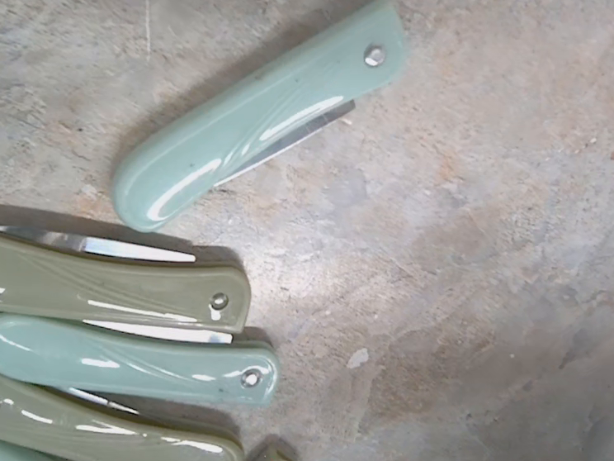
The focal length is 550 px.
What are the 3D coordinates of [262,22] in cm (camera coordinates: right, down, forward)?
(-1.3, -5.6, 15.4)

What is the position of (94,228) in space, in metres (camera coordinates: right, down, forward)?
(-0.065, -0.001, 0.165)

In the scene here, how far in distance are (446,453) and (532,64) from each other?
0.153m

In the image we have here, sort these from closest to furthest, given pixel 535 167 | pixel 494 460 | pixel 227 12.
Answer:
pixel 227 12 < pixel 535 167 < pixel 494 460

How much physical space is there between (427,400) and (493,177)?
0.293 feet

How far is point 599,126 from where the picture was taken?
20.0 cm

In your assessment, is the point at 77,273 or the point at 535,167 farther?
the point at 535,167

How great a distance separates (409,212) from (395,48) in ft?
0.185

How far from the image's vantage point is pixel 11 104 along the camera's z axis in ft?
0.474

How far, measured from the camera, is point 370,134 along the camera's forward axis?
17.8 centimetres

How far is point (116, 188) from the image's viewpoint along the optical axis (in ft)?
0.504

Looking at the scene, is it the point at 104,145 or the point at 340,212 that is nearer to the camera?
the point at 104,145

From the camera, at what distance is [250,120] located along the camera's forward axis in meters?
0.155

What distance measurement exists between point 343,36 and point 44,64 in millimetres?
82

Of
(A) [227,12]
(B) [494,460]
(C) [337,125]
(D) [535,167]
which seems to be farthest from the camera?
(B) [494,460]

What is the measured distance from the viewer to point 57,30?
14.0 cm

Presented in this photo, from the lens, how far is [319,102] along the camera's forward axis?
16.0cm

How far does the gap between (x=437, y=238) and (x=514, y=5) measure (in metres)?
0.077

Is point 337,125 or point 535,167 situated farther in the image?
point 535,167

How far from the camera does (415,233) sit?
0.198m

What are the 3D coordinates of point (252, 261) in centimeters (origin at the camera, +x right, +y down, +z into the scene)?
(-1.9, 0.9, 18.5)

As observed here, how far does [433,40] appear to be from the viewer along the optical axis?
17.1 centimetres

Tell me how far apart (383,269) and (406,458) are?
0.086 metres
